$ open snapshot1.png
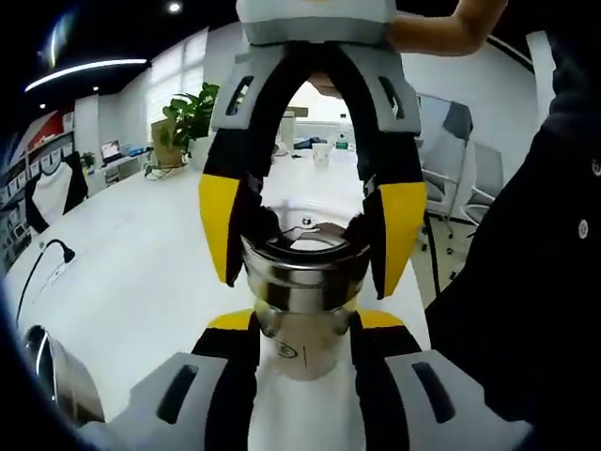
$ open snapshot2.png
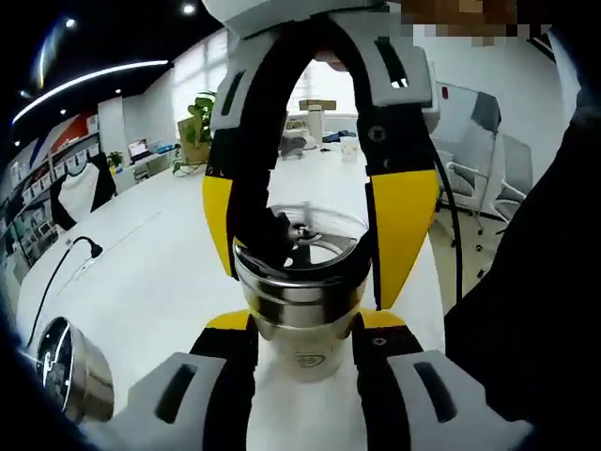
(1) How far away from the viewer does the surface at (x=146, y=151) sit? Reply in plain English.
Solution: The camera is 2116 millimetres from the surface at (x=146, y=151).
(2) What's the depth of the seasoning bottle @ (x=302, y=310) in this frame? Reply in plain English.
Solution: I'd estimate 64 millimetres.
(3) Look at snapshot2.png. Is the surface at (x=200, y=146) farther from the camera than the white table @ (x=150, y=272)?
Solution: Yes
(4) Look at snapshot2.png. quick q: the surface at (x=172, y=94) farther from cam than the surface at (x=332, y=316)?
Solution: Yes
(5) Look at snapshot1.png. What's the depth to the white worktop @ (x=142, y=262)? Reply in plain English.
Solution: The camera is 211 millimetres from the white worktop @ (x=142, y=262).
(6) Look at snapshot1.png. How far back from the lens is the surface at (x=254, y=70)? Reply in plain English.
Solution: 74 millimetres or so.
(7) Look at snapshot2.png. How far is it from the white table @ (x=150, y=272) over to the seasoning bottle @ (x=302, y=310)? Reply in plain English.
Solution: Around 278 millimetres.
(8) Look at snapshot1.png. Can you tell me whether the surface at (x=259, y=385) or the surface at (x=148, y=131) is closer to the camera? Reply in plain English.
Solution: The surface at (x=259, y=385), it seems.
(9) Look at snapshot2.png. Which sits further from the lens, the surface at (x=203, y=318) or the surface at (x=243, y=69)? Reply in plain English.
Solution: That would be the surface at (x=203, y=318).
